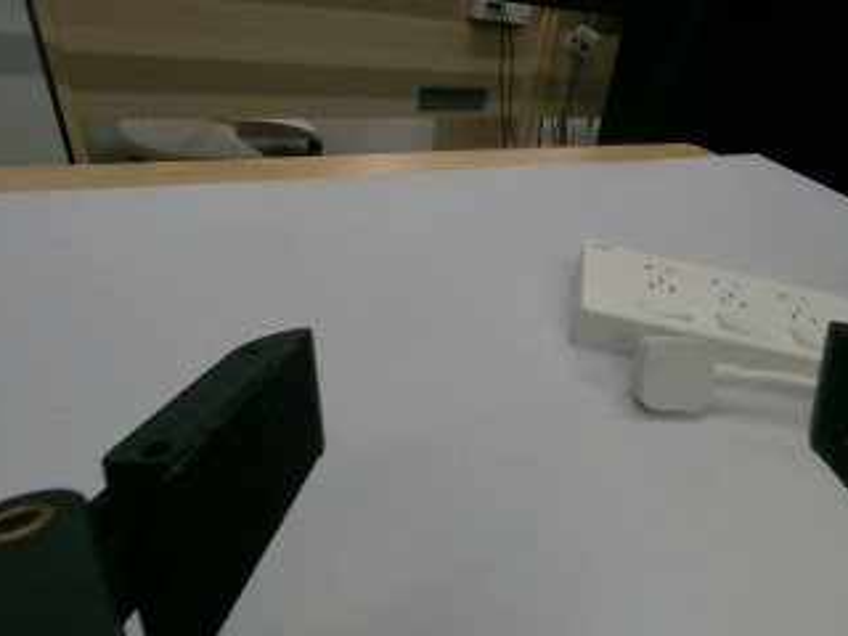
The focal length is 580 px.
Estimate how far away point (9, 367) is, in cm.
23.7
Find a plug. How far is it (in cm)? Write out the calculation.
Location: (671, 372)
Endpoints: (634, 374), (714, 374)
Size in the image = 714 - 634 = 80 px
True size ~ 3.9 cm
Depth = focal length * true size / size in the image = 580 * 3.9 / 80 = 28.3 cm
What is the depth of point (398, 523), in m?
0.210
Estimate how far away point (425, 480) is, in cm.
22.8
